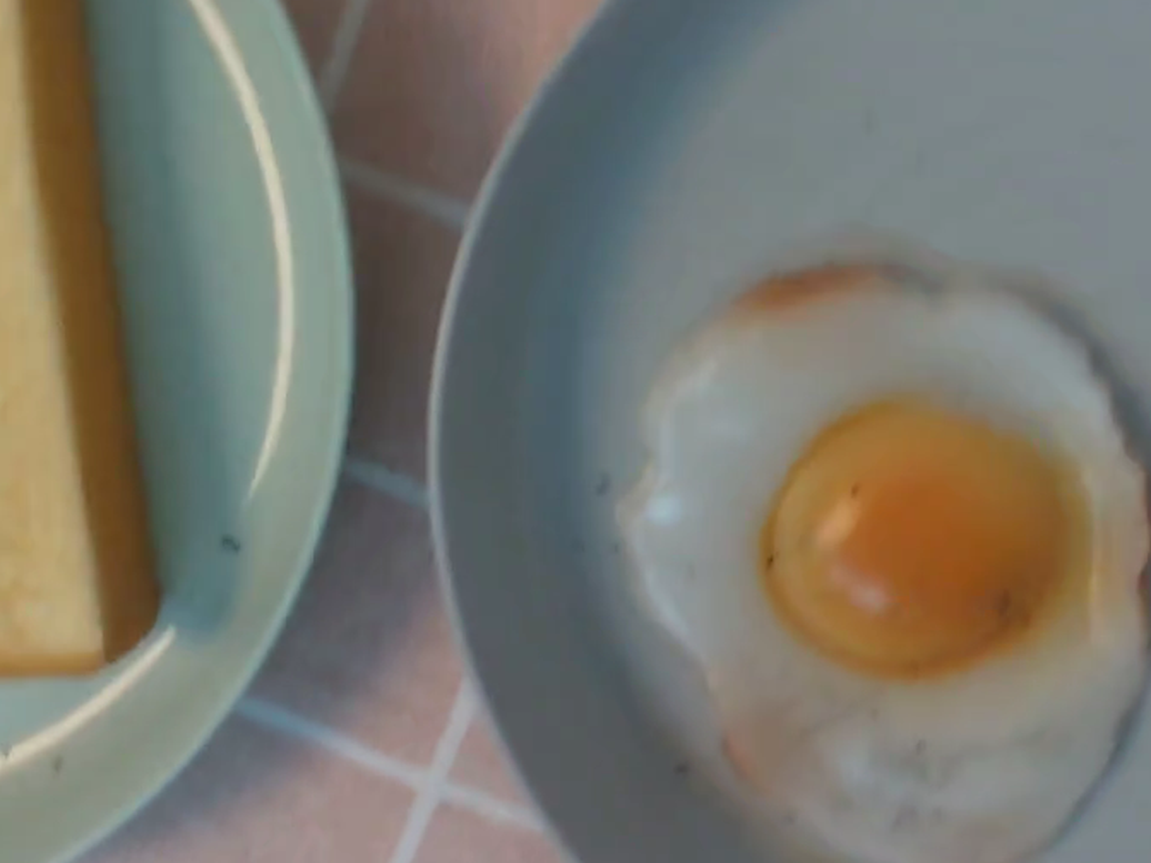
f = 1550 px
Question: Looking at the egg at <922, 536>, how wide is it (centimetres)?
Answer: 6.6 cm

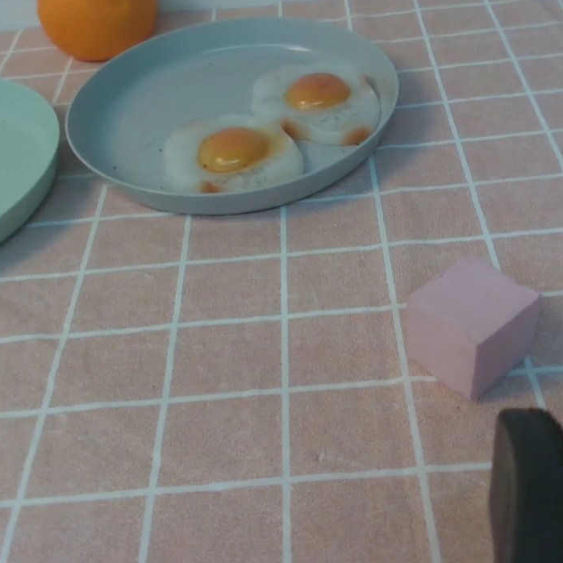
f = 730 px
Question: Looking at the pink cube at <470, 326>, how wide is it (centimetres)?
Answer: 4.9 cm

